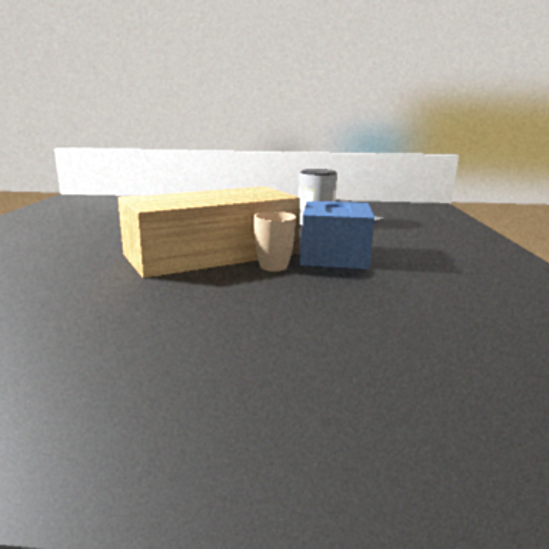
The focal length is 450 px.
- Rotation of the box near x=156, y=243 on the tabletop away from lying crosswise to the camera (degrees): 30
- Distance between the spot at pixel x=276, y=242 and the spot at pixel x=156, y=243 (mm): 167
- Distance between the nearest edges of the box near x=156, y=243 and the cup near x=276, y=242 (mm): 8
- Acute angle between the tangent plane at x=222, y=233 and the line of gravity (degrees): 0
